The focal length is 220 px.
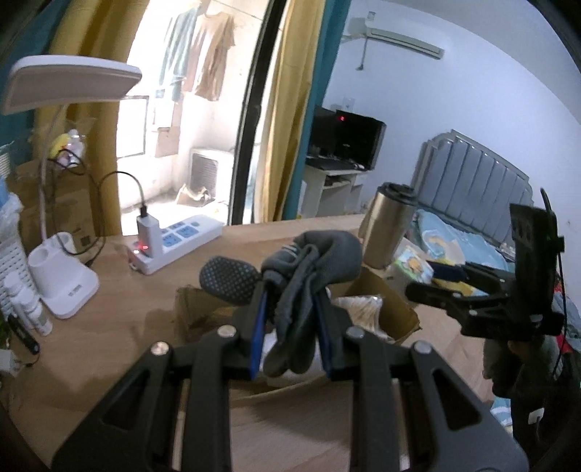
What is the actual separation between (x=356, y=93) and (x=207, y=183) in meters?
1.776

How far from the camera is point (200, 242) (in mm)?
391

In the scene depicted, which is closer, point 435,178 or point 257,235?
point 257,235

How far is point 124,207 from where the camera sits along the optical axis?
1.724m

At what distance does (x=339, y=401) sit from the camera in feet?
0.621

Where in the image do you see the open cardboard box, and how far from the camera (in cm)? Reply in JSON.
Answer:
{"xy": [394, 305], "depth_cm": 26.3}

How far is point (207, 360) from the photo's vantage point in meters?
0.061

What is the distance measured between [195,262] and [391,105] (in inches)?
84.61

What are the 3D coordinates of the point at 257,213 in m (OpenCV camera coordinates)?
(-0.166, -0.112, 1.165)

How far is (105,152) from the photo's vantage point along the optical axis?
1.059 feet

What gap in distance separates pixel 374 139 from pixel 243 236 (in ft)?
5.302

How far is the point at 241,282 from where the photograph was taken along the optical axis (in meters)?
0.131

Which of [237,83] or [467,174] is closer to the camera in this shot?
[237,83]

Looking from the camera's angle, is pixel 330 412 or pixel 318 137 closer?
pixel 330 412

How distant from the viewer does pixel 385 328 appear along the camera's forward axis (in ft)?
0.900

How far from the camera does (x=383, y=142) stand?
1850 millimetres

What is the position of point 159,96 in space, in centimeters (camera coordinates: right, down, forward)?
(-86.9, -93.5, 110.1)

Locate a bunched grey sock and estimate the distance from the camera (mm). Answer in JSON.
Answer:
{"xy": [316, 261], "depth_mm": 111}

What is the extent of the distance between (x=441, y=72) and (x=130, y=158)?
122.69 inches

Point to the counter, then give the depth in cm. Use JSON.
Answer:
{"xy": [120, 327], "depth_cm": 20.4}
